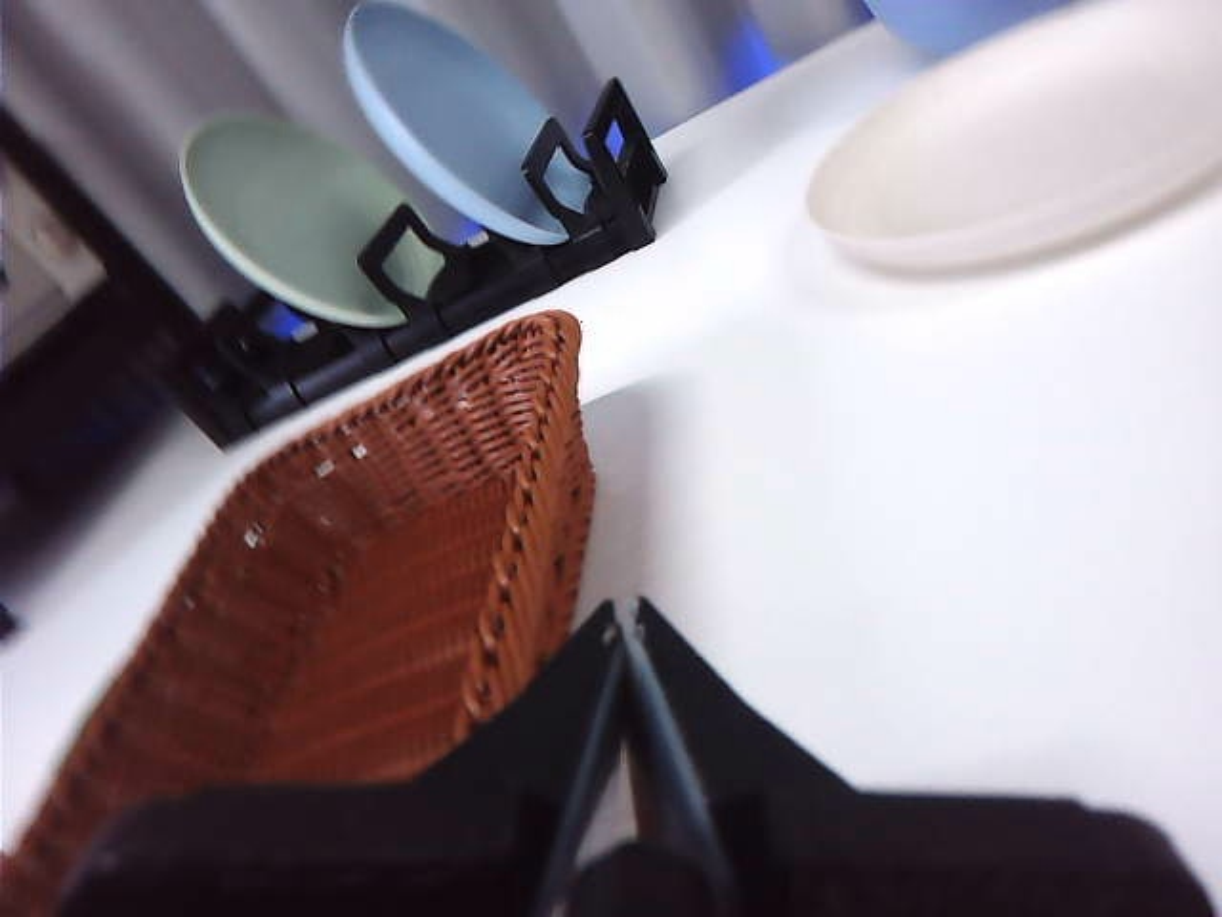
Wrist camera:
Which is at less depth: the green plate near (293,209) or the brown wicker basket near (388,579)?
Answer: brown wicker basket
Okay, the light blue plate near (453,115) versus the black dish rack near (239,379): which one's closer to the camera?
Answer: light blue plate
